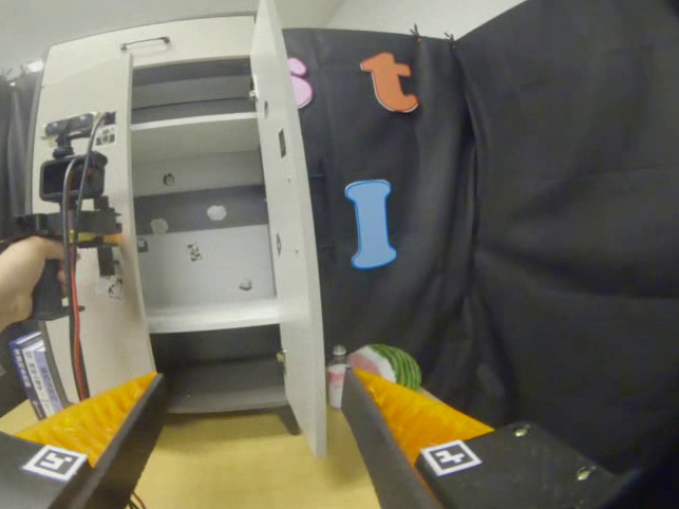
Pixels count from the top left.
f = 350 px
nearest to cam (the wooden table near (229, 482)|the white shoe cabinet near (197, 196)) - The wooden table
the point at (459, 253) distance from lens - 1156 mm
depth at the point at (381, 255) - 1083 mm
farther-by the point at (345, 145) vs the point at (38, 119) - 586 mm
